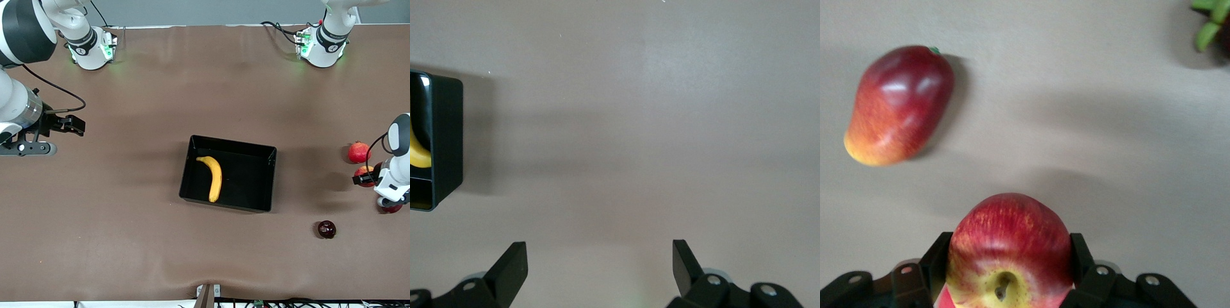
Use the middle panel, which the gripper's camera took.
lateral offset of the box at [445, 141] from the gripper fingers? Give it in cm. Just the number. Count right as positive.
-29.3
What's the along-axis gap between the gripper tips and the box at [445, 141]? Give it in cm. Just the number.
28.7
